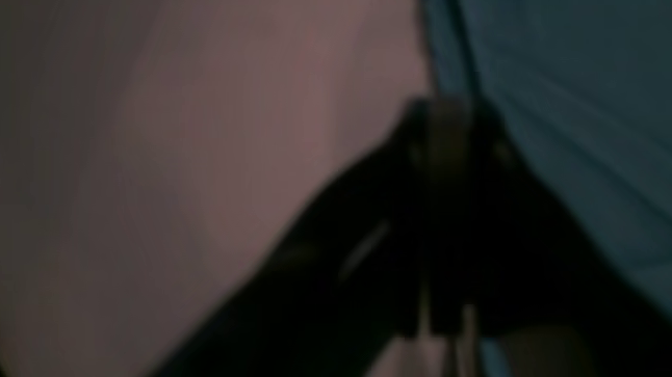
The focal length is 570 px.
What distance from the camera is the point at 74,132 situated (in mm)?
388

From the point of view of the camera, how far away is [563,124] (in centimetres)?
29.1

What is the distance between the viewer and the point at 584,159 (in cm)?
28.6

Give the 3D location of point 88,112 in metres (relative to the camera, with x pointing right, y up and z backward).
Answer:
(-0.149, 0.047, -0.386)

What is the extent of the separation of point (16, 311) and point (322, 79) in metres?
0.234

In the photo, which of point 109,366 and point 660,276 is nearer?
point 660,276

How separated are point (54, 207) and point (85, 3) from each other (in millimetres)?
131

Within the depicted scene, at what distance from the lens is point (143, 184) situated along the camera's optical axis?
0.368 meters

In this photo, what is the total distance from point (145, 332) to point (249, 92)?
0.152 meters

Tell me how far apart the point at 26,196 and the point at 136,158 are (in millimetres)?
77

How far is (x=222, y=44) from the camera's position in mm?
362

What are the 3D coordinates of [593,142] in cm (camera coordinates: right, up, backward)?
(13.8, 2.5, -28.5)

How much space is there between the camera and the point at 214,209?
35.1cm

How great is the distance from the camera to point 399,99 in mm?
322

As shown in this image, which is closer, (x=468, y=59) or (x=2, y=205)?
(x=468, y=59)

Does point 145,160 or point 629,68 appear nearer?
point 629,68

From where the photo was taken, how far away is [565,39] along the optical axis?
295 mm

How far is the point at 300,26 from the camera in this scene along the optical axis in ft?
1.137

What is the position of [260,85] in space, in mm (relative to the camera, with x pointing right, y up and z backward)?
(-42, 61, -350)

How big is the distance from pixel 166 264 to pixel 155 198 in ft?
0.131

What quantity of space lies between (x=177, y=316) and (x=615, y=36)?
0.295 metres
